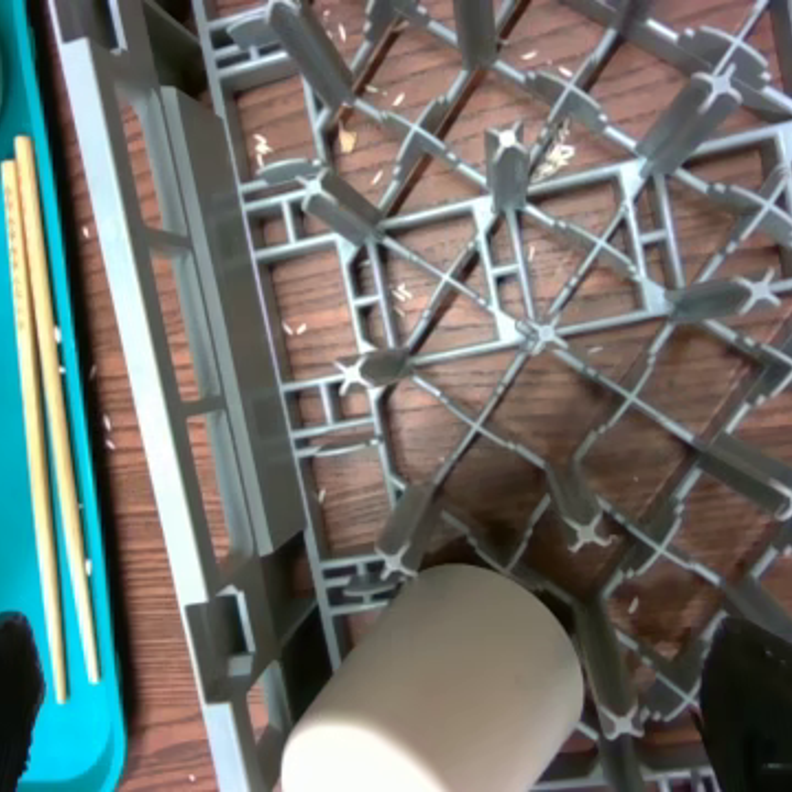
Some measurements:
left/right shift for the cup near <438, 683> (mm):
19 to the right
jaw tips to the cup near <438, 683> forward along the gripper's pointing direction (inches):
2.9
